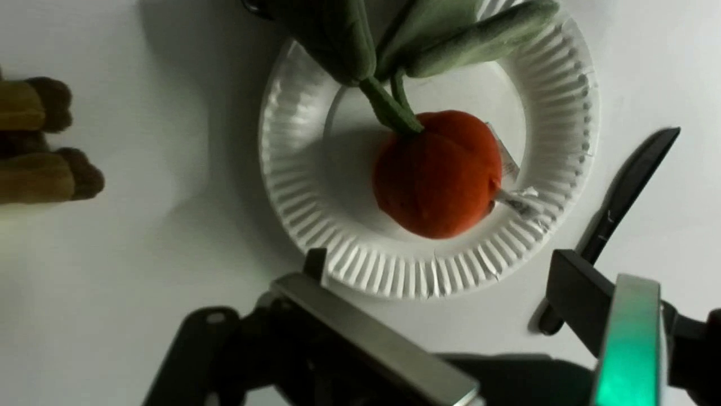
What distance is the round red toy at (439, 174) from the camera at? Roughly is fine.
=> About 22 centimeters.
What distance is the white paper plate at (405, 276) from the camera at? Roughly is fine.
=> About 31 centimeters.
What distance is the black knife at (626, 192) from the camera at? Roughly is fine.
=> About 31 centimeters.
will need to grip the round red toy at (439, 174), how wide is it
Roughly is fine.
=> About 7 centimeters across.
